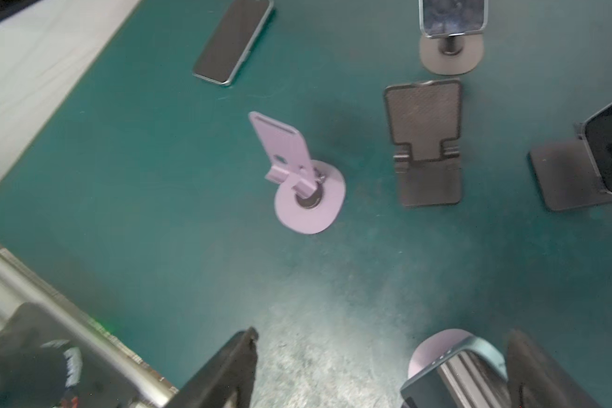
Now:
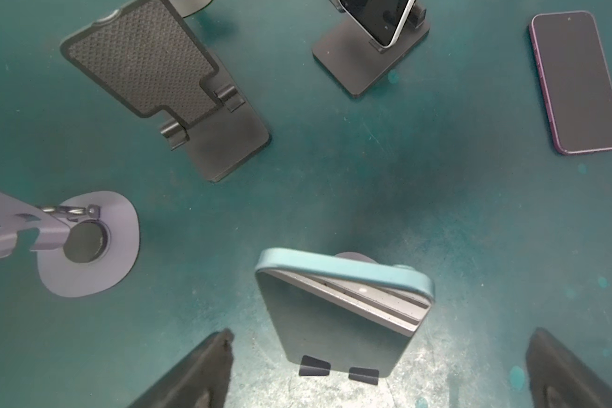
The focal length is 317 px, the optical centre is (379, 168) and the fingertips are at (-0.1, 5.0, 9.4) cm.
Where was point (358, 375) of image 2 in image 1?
out of view
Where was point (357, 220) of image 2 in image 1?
[496, 314]
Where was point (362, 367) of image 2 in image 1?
out of view
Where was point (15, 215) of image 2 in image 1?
[299, 166]
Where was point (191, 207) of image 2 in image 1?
[379, 214]
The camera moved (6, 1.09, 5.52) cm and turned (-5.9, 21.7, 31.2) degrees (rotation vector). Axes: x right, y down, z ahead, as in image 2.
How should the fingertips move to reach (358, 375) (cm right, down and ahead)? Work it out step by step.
Match in image 1: out of view, so can't triangulate
Depth by eye ≈ 21.5 cm
Right of the camera ≈ -1.5 cm
Down from the camera ≈ 13.2 cm
Offset = (right, down, depth) − fingertips = (-1.5, 13.2, 21.5) − (-0.1, 5.0, 9.4) = (-1.4, 8.2, 12.1) cm
Between the fingers? no
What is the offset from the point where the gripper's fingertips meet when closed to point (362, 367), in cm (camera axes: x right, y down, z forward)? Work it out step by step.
Match in image 1: out of view, so can't triangulate
Depth by eye ≈ 20.4 cm
Right of the camera ≈ -1.2 cm
Down from the camera ≈ 12.1 cm
Offset = (right, down, depth) − fingertips = (-1.2, 12.1, 20.4) − (-0.1, 5.0, 9.4) = (-1.1, 7.1, 11.0) cm
Between the fingers? no
